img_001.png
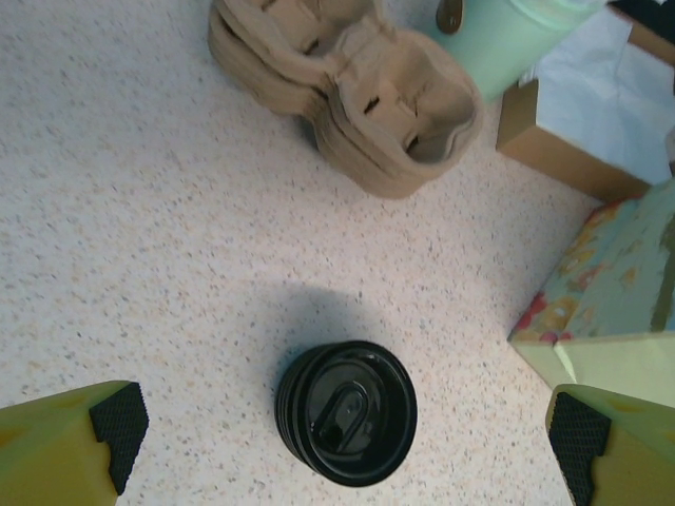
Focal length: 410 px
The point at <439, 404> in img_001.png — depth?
35.7cm
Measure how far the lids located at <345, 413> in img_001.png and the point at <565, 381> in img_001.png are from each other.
21.2cm
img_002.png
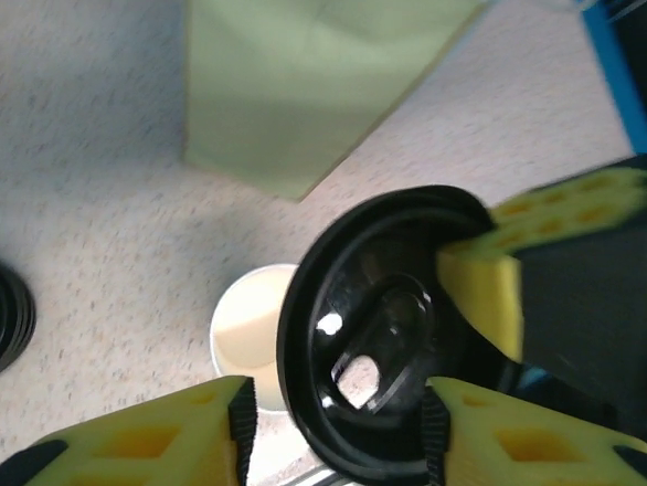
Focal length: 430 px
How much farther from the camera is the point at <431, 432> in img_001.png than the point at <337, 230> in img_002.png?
23.5cm
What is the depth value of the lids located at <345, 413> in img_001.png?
27.8cm
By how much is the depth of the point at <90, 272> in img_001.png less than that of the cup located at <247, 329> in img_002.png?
6.0cm
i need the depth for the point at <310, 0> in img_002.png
15.2cm
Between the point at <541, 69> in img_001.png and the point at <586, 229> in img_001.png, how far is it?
17.9cm
